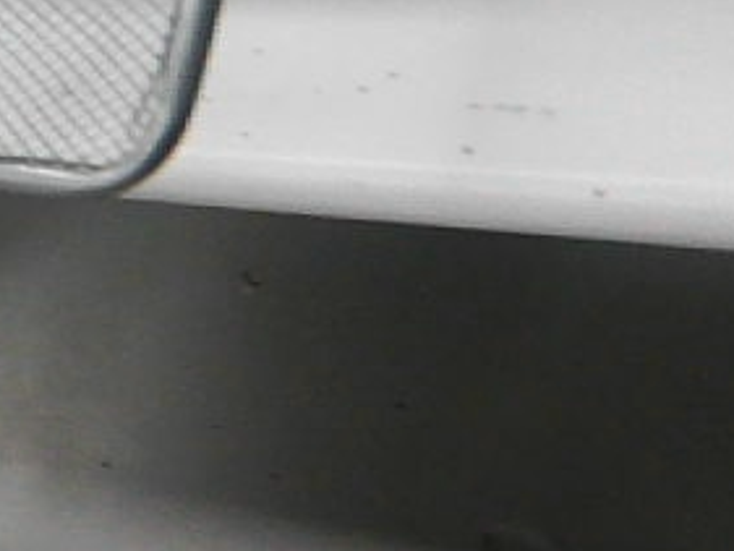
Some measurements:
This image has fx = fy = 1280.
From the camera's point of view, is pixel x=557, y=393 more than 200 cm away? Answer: no
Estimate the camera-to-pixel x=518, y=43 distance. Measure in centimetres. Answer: 31.2
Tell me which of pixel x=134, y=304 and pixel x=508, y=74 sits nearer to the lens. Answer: pixel x=508, y=74
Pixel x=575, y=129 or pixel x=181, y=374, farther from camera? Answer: pixel x=181, y=374
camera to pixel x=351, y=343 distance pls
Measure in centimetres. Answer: 114.3
